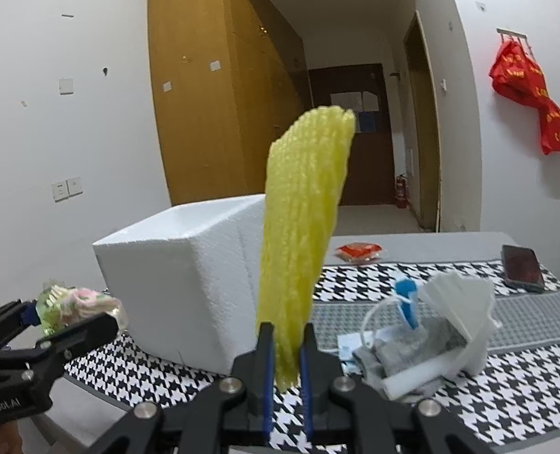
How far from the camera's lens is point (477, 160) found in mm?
1145

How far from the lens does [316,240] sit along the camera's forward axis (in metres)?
0.09

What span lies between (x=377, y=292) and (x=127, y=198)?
1.47 meters

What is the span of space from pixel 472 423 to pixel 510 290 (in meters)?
0.26

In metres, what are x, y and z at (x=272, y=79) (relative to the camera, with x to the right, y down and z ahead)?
(-0.070, -1.233, 2.087)

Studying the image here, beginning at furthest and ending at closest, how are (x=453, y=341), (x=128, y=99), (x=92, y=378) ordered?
(x=128, y=99), (x=92, y=378), (x=453, y=341)

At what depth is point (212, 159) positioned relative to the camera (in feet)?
5.31

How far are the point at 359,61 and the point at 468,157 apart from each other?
2.82 m

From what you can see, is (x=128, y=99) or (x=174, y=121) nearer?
(x=128, y=99)

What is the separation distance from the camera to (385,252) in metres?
0.52

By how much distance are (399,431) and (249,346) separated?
0.27 meters

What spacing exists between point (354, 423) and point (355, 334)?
253 millimetres

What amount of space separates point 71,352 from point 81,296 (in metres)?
0.04

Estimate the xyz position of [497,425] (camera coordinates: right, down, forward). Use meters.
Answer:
(0.191, 0.164, 0.138)

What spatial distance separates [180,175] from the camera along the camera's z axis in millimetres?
1718

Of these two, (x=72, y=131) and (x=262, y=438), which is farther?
(x=72, y=131)

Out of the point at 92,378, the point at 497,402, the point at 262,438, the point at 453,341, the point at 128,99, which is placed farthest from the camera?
the point at 128,99

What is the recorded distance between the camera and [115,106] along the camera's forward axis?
1.29 meters

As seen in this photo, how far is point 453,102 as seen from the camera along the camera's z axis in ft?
4.42

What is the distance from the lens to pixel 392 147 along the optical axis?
11.709 ft

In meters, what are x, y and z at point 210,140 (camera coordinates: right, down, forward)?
(-0.415, -0.524, 1.583)

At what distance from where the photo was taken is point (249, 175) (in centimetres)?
163.4

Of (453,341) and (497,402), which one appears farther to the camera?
(453,341)
